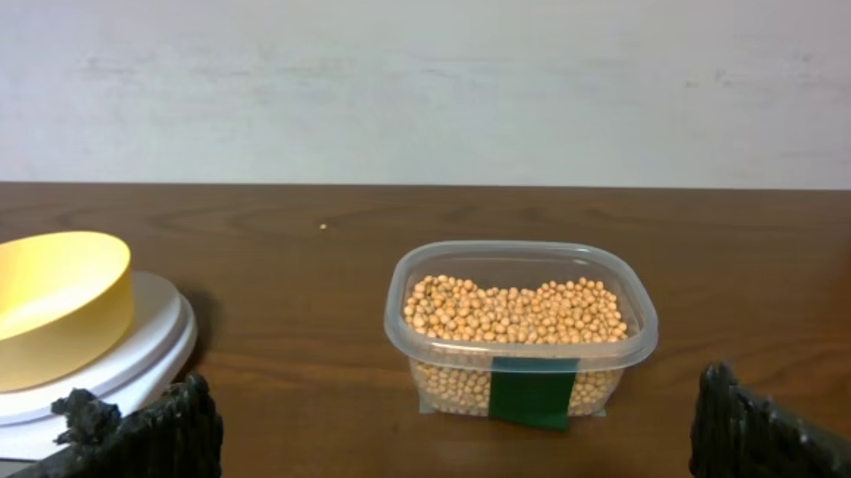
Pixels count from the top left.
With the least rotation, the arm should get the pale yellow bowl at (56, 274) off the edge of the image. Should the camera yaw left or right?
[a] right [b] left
a

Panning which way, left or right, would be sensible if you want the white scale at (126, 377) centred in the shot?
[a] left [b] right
a

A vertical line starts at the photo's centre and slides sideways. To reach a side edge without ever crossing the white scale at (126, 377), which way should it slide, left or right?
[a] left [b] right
b

